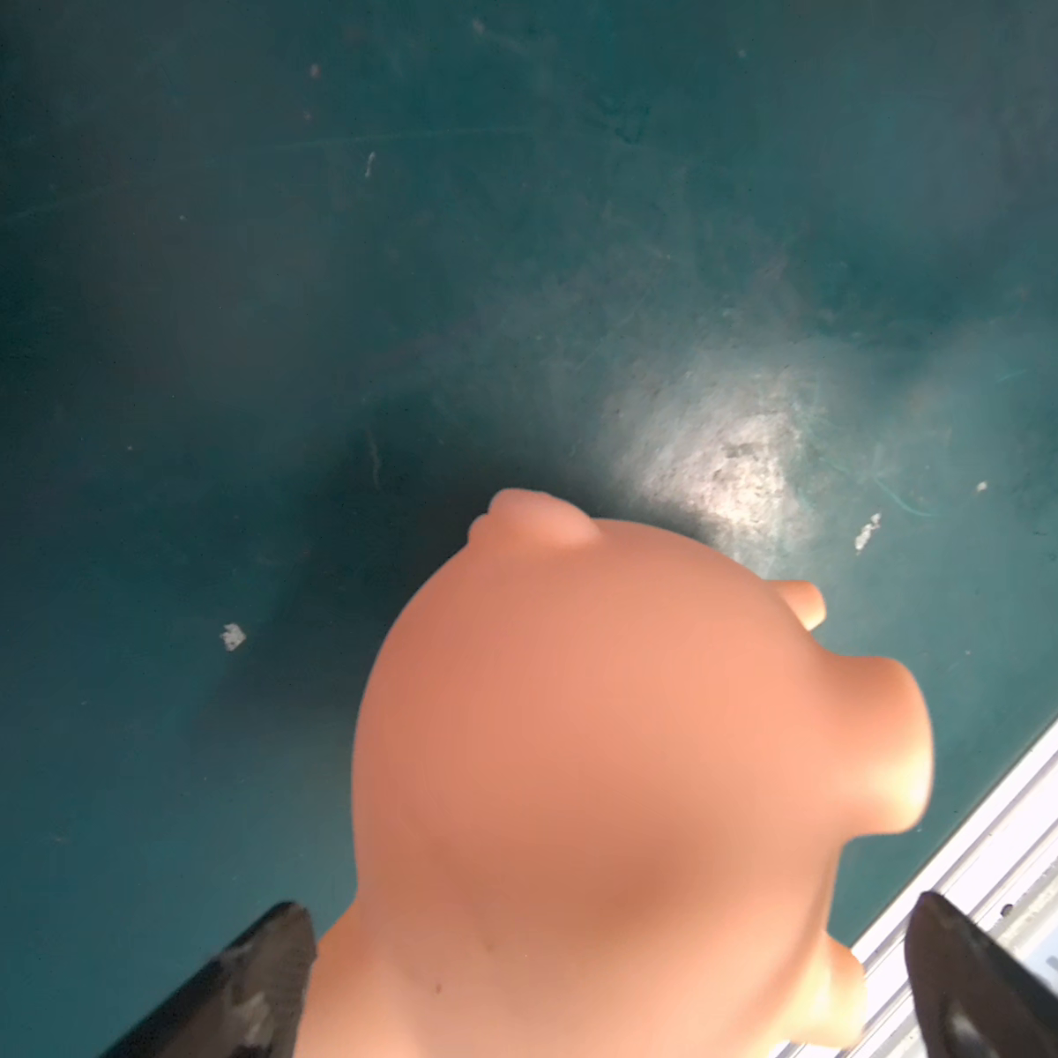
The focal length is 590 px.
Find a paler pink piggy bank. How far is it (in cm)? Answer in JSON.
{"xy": [605, 938], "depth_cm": 10.1}
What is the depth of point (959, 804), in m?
0.244
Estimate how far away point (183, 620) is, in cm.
15.3
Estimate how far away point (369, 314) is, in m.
0.141
